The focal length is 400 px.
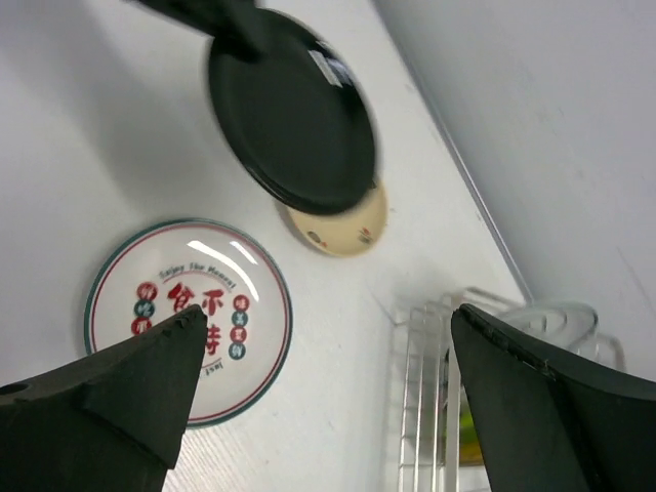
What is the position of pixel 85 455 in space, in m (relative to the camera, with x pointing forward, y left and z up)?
(0.075, 0.046, -0.039)

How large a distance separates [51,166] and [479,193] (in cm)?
61.9

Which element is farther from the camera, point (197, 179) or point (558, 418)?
point (197, 179)

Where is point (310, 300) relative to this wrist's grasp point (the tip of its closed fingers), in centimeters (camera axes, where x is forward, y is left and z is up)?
(28.2, 2.2, -3.2)

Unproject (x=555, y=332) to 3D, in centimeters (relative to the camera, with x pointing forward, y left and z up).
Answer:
(49.4, -27.5, -10.3)

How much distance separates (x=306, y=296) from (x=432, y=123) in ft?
1.198

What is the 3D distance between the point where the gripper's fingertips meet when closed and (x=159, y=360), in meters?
0.061

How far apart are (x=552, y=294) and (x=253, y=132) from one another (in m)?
0.652

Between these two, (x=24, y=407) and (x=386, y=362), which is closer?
(x=24, y=407)

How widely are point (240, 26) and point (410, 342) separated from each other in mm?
395

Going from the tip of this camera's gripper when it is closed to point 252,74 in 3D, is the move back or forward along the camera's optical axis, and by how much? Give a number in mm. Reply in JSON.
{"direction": "forward", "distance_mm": 118}

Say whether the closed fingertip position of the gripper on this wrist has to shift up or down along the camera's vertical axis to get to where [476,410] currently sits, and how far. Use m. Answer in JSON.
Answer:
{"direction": "down", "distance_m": 0.026}

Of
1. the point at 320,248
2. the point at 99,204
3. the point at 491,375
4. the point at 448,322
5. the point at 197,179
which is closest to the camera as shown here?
the point at 491,375

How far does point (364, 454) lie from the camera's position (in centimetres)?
43.0

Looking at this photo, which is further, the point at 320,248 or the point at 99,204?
the point at 320,248

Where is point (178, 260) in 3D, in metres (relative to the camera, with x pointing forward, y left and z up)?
(0.351, 0.135, -0.010)

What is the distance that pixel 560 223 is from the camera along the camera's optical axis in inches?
25.48

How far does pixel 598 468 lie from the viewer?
68 mm

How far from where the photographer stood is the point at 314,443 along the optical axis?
39.9 cm

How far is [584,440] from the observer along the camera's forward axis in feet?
0.232

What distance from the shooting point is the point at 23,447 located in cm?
6.0

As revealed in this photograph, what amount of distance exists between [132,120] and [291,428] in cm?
32.3

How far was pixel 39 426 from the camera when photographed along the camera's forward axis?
63 mm

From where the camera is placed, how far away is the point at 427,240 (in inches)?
22.30

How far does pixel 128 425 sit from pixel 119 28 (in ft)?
1.311

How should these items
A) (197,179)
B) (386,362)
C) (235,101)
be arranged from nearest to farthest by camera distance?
1. (235,101)
2. (197,179)
3. (386,362)

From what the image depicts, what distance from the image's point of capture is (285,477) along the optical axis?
0.374 metres
